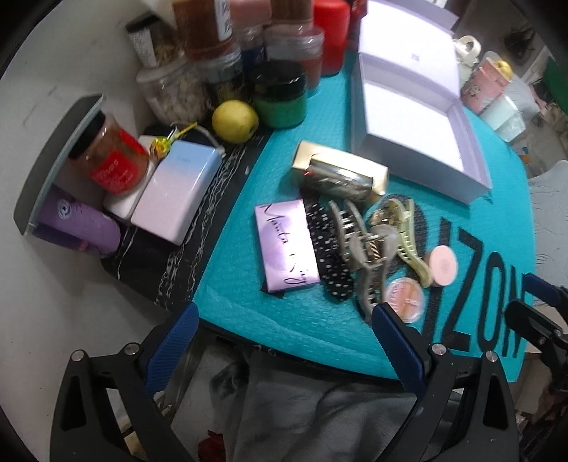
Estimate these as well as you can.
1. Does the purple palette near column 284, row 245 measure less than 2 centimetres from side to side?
no
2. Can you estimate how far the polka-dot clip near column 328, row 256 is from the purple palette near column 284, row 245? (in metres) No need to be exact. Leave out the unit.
0.05
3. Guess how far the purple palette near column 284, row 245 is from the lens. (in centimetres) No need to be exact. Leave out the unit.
22
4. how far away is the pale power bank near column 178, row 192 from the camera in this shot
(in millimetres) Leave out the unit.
224
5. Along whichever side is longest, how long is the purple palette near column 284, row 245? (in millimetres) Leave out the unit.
91
